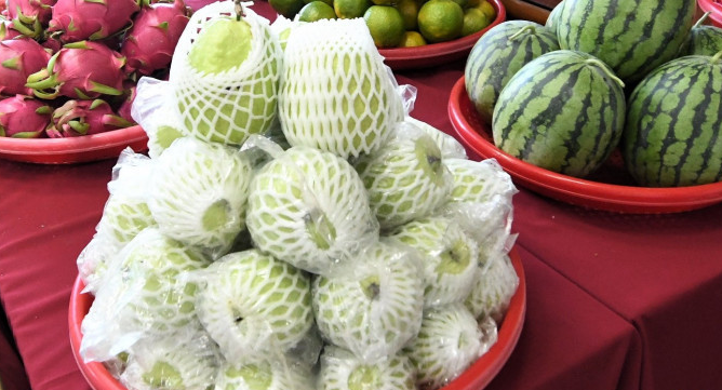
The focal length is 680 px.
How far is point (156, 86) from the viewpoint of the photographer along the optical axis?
0.74m

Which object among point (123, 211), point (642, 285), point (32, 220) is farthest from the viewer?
point (32, 220)

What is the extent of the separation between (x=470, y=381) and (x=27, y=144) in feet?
2.44

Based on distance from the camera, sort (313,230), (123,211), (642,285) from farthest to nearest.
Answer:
(642,285)
(123,211)
(313,230)

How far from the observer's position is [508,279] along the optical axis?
666mm

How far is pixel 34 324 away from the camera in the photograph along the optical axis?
750mm

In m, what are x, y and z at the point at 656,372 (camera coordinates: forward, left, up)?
(0.79, -0.33, -0.20)

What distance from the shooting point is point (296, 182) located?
55 cm

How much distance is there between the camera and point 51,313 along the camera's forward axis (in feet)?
2.50

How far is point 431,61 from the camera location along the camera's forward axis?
4.06 ft

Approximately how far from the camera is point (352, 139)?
608 millimetres

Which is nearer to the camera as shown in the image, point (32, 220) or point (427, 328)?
point (427, 328)

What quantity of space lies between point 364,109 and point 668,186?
48 cm

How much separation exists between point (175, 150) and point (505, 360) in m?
0.35

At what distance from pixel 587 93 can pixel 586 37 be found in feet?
0.42

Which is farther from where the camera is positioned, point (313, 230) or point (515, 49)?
point (515, 49)

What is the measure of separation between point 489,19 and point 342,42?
0.77 m

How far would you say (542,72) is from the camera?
86cm

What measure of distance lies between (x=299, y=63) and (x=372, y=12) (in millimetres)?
623

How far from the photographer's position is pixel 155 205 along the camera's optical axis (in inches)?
22.7

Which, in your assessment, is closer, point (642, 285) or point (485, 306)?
point (485, 306)

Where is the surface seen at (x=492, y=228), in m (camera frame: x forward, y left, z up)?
(0.66, -0.12, -0.03)

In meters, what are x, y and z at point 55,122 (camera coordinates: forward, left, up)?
(1.01, 0.47, 0.11)
